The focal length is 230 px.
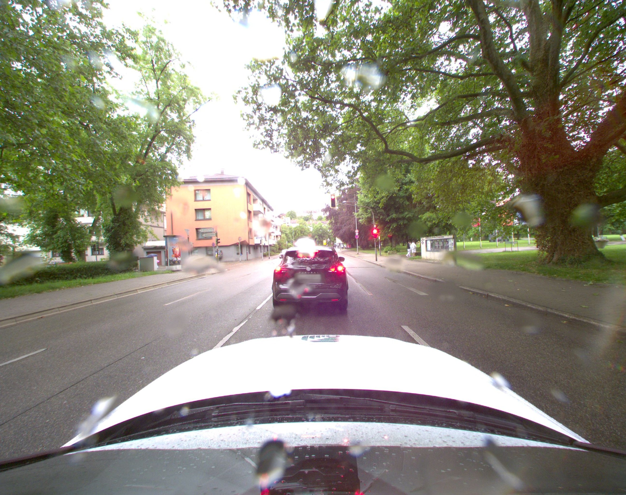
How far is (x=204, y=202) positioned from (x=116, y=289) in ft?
85.1

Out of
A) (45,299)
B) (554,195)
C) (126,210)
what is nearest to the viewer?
(45,299)

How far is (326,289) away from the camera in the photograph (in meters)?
5.15

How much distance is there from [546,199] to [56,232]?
1179 inches

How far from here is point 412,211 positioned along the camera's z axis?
3131 centimetres

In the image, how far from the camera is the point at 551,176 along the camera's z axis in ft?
29.6

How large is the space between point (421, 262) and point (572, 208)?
343 inches

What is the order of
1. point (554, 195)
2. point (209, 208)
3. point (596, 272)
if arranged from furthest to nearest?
point (209, 208) → point (554, 195) → point (596, 272)

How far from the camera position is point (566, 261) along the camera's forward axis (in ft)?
30.4

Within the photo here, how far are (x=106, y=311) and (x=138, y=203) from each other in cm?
1394

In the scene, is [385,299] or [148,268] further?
[148,268]

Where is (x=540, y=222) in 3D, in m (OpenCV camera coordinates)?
(8.89, -0.94, 9.33)

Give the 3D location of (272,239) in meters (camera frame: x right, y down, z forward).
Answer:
(-10.49, -1.56, 55.18)

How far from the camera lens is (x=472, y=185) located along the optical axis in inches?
715

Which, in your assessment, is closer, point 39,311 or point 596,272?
point 39,311

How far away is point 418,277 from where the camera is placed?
1166 centimetres

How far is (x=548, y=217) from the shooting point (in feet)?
30.9

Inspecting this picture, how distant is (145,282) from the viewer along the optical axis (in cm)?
1224

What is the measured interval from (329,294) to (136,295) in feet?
29.6

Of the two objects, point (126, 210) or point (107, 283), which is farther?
point (126, 210)

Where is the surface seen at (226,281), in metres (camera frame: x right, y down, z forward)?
(-4.64, 1.80, 11.94)

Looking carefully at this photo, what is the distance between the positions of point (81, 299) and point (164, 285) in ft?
11.8

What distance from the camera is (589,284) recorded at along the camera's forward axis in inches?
265
